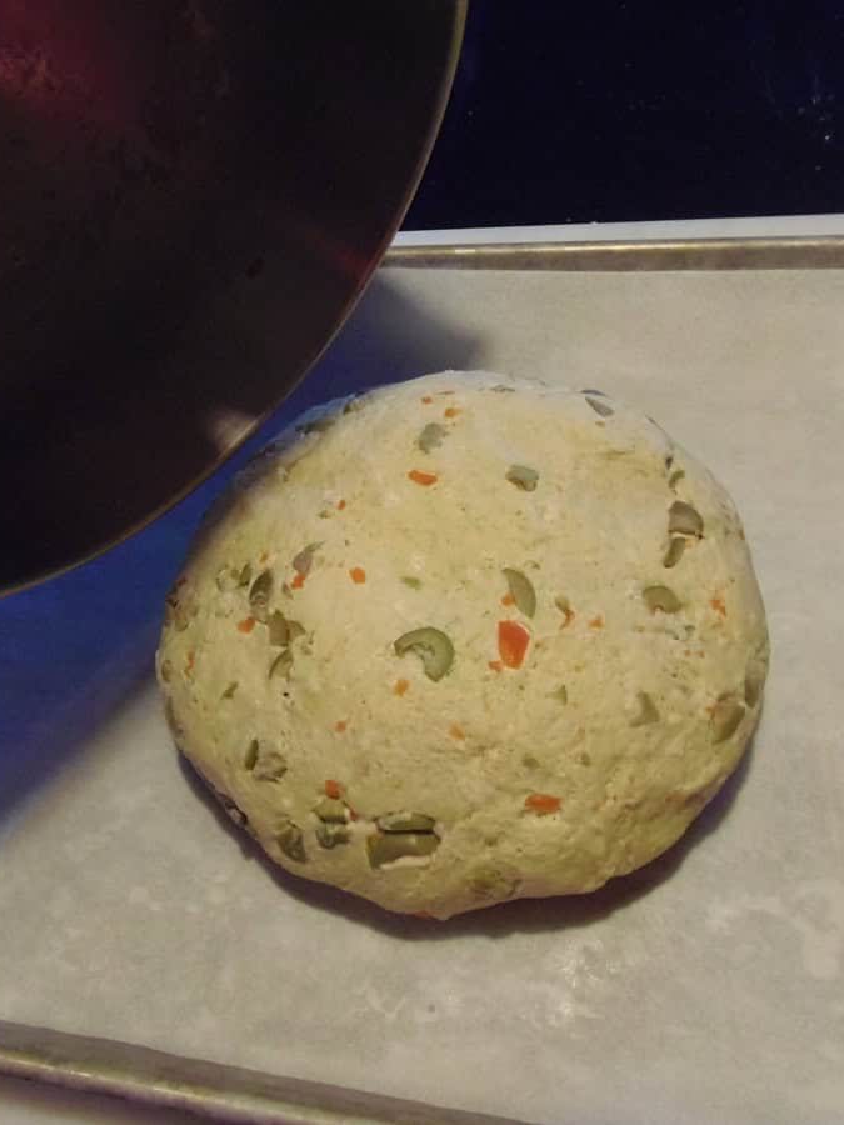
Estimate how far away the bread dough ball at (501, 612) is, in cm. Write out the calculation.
Opposite edges: (157, 646), (770, 642)
Actual span ≈ 19.6 cm
Span in the image = √((770 − 157)² + (646 − 642)²) = 613 px
Focal length ≈ 1040 px
Distance = focal length × actual span / span in the image = 1040 × 19.6 / 613 = 33.3 cm
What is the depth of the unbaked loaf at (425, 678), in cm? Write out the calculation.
Opposite edges: (155, 651), (770, 651)
Actual span ≈ 19.6 cm
Span in the image = 770 − 155 = 615 px
Distance = focal length × actual span / span in the image = 1040 × 19.6 / 615 = 33.1 cm
